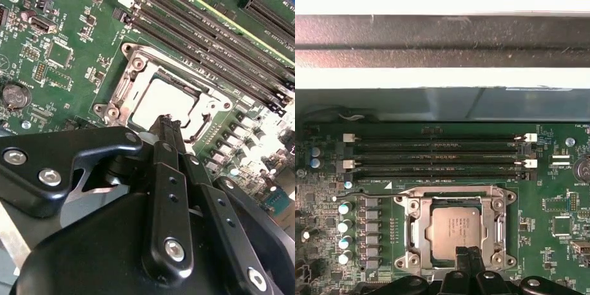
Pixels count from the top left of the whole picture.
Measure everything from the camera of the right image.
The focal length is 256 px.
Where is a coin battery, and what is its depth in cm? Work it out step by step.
Pixel: (586, 170)
Endpoints: (587, 156), (587, 182)
Apparent span = 182 - 156 = 26 px
Physical span ≈ 2.2 cm
Depth = focal length · physical span / apparent span = 256 · 2.2 / 26 = 21.7 cm
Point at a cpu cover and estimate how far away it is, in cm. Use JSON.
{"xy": [415, 227], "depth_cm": 20.8}
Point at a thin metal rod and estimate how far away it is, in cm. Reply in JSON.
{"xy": [382, 196], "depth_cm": 19.4}
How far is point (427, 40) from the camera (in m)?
0.07
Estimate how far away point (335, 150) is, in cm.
21.3
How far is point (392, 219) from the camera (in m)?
0.21
